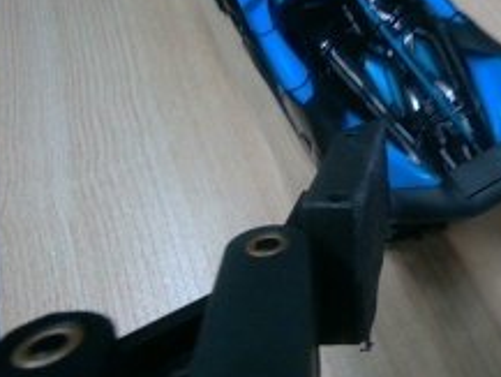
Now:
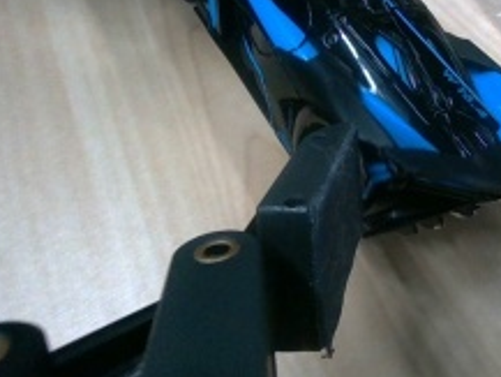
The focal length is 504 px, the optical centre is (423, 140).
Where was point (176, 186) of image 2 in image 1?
hidden
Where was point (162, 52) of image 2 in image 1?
out of view
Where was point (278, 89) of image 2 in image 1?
moved
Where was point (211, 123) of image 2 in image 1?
hidden
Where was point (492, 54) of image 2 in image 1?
out of view
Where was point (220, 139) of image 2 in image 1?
hidden
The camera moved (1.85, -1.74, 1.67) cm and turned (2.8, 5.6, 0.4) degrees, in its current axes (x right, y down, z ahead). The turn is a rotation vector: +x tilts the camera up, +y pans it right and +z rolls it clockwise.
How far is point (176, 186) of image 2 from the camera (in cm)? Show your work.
Same point in image 1: hidden, so can't triangulate
Depth ≈ 15.0 cm
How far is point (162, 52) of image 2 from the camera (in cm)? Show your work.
Same point in image 1: out of view, so can't triangulate
Depth ≈ 18.1 cm
